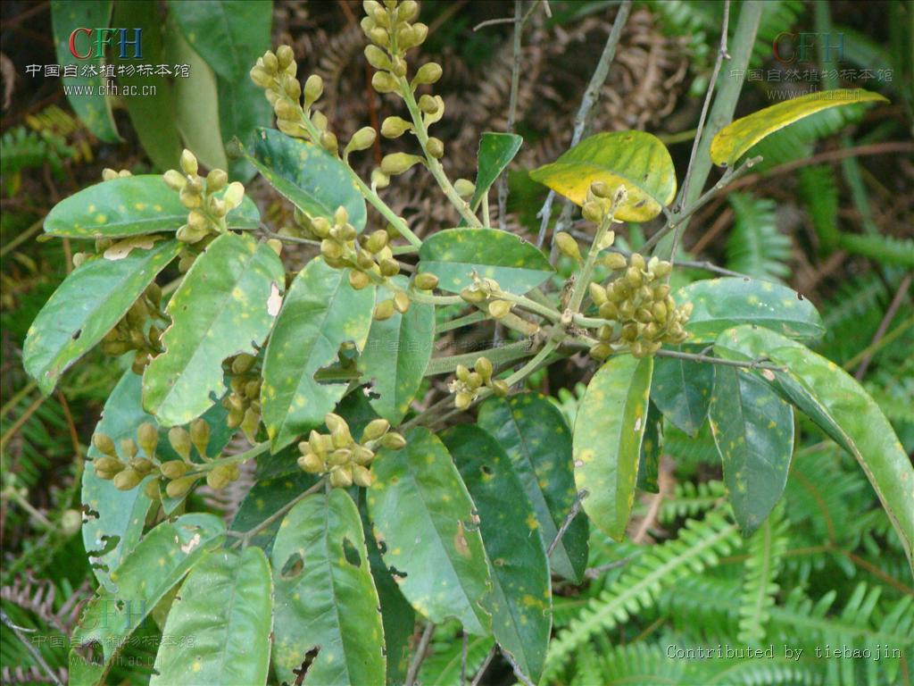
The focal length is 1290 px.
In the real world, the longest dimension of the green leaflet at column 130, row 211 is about 7.6 centimetres.
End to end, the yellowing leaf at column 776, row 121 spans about 6.9 centimetres.
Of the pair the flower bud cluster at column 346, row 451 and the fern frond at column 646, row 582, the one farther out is the fern frond.
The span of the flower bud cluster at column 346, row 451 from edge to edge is 2.6 centimetres.
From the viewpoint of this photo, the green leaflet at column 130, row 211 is 47.3 centimetres away.
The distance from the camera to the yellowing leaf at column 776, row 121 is 50.0 centimetres.
